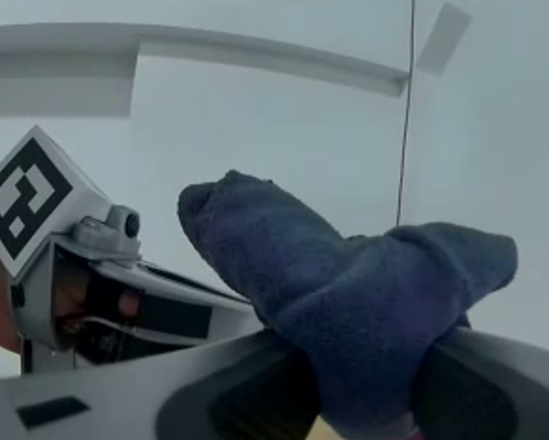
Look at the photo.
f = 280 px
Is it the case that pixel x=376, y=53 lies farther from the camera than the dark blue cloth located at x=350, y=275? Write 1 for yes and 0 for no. 1
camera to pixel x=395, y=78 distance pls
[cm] ~67.6 centimeters.
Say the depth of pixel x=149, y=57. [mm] ~567 millimeters.
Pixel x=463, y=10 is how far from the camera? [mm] ~498 millimeters.
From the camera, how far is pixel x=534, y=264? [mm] ~428 millimeters.
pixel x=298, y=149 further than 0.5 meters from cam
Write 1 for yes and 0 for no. 1
